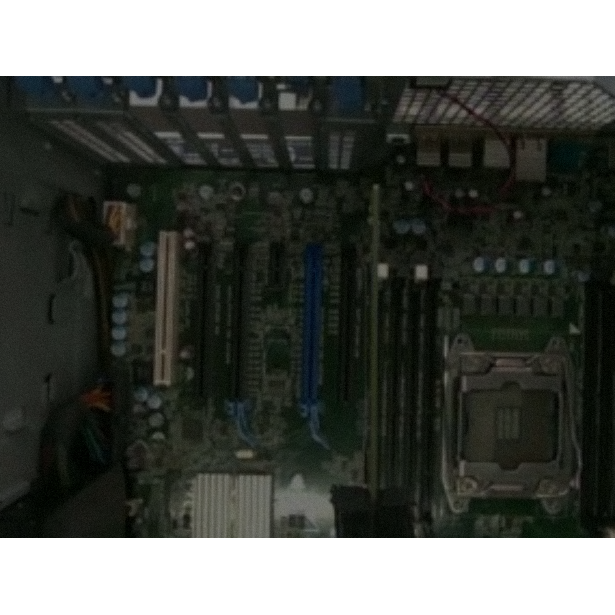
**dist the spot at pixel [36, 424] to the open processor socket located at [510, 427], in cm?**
~25.0 cm

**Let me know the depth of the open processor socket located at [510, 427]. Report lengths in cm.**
~35.0 cm

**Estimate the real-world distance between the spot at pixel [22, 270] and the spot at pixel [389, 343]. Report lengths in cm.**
~19.3 cm

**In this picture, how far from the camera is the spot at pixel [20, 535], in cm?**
~23.9 cm

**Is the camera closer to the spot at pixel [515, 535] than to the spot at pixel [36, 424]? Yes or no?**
no

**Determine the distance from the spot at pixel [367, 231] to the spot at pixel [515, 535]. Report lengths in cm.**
~19.6 cm

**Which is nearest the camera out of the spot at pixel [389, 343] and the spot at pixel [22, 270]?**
the spot at pixel [22, 270]

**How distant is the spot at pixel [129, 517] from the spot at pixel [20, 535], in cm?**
~12.3 cm

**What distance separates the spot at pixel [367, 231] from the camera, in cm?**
~35.3 cm

